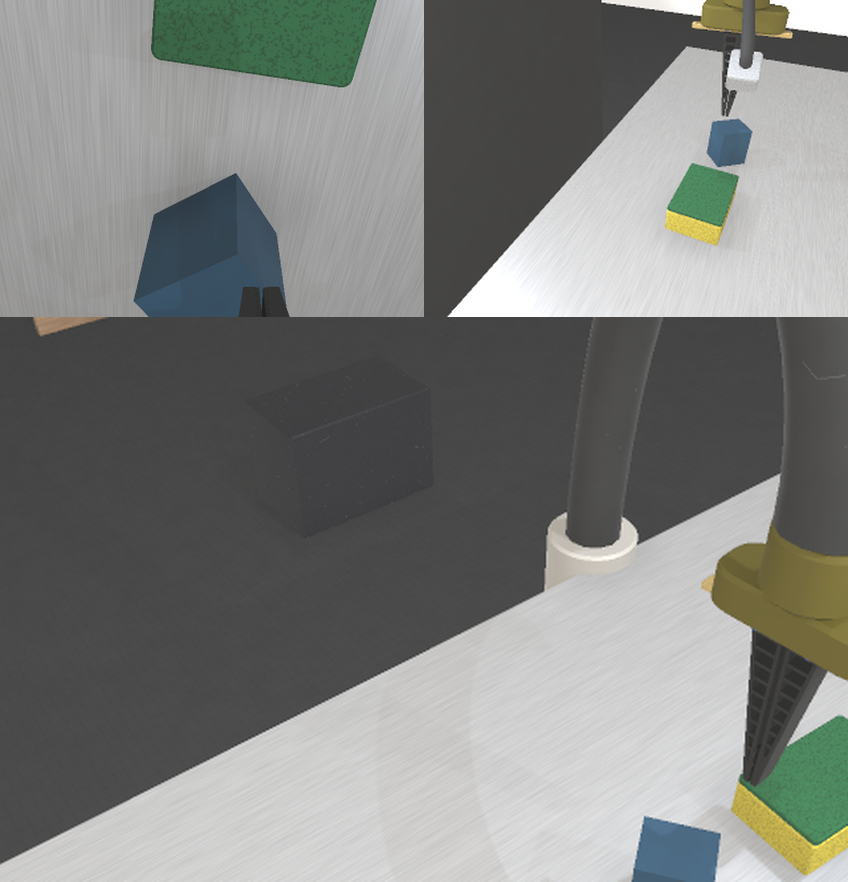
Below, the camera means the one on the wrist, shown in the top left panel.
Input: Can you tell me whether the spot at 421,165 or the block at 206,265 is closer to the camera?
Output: The block at 206,265 is closer to the camera.
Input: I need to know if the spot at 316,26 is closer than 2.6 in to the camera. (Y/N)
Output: N
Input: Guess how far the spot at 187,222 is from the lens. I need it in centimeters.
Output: The spot at 187,222 sits about 22 cm away.
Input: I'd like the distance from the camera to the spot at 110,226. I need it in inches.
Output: Roughly 10 in from the viewpoint.
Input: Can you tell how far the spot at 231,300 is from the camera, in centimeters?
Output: Maybe 19 cm.
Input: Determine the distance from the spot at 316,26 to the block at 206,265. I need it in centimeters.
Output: It comes to 10 cm.
